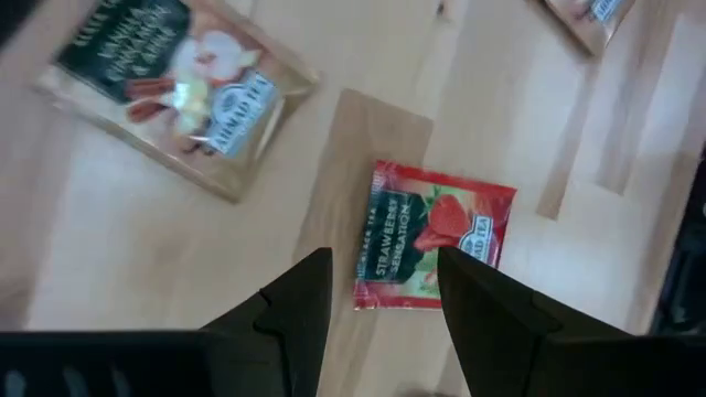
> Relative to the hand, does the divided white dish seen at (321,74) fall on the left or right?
No divided white dish in view.
